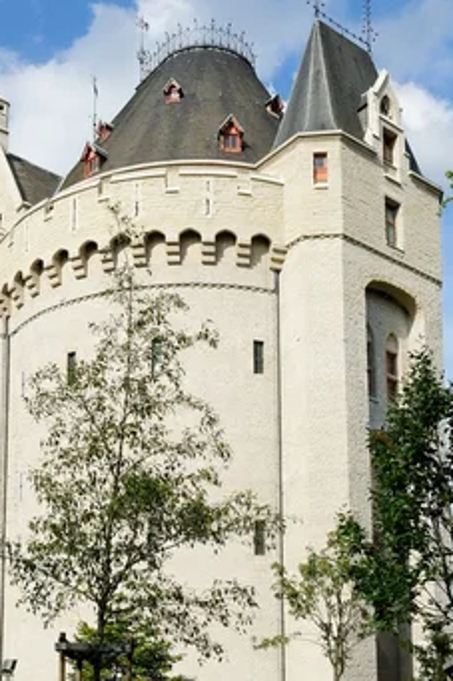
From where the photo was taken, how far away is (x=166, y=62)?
51855 millimetres

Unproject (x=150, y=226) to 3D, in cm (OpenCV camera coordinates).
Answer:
(-256, -384, 4195)

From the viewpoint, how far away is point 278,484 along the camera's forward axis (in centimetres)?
4009

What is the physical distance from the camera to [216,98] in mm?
48766

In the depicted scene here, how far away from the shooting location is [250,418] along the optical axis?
40.4 metres

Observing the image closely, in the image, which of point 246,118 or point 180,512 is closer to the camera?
point 180,512

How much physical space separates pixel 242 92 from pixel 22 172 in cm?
1071

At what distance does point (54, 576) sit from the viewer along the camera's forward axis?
2367 cm

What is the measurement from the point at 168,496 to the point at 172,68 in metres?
30.8

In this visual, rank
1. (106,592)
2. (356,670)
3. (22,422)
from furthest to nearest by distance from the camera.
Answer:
(22,422)
(356,670)
(106,592)

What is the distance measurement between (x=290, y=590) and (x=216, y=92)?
22182 mm

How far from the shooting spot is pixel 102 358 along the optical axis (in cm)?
2417

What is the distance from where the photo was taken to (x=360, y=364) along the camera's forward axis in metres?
40.2

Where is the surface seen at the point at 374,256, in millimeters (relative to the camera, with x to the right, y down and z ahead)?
(4976, -2828, 42073)

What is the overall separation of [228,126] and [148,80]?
7.04 m

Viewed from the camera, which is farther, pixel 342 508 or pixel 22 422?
pixel 22 422

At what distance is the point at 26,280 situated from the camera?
45.2m

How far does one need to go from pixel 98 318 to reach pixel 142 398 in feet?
61.2

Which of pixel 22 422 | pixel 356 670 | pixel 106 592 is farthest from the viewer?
pixel 22 422

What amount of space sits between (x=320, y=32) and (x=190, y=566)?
2041 cm

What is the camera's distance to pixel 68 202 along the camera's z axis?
43.9 m

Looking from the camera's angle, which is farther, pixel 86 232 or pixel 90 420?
pixel 86 232

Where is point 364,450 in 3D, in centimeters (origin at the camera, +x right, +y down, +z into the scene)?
(432, 345, 3927)
